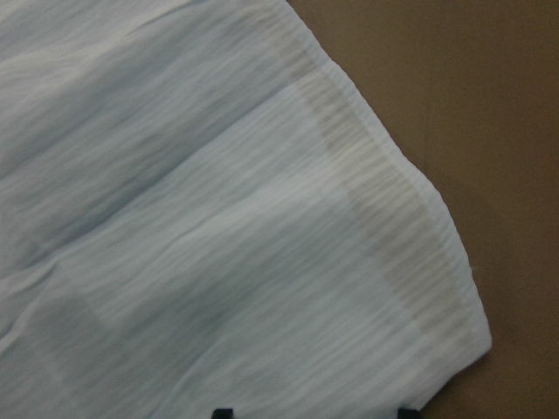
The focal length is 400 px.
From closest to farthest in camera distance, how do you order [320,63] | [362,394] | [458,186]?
[362,394] → [458,186] → [320,63]

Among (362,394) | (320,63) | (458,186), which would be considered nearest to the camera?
(362,394)

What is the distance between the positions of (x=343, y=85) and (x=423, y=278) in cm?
9.3

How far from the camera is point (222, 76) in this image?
0.631 feet

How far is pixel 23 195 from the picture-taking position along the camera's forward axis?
17.8 centimetres

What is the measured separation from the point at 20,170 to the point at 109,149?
0.042 m

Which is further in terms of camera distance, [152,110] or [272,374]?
[152,110]

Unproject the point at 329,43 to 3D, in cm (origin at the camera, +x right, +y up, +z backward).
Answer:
(2.4, 8.0, -19.6)

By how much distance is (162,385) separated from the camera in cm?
15.6

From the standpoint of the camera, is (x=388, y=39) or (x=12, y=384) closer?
(x=12, y=384)

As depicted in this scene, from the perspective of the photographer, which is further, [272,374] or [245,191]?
[245,191]

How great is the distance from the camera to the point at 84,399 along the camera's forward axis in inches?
6.15

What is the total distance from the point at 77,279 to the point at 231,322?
0.068 meters

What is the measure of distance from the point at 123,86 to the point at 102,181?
0.046m

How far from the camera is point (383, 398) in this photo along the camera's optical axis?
0.147 meters

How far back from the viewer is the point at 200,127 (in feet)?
0.608

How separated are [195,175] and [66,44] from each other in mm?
100

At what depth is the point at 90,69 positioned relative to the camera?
18.8cm

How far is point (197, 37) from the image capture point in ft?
0.639

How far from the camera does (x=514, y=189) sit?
168mm

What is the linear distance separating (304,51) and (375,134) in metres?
0.055

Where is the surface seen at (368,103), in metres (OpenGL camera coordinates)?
(0.040, 0.048, -0.184)

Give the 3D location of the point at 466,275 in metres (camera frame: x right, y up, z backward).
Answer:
(0.073, -0.026, -0.159)
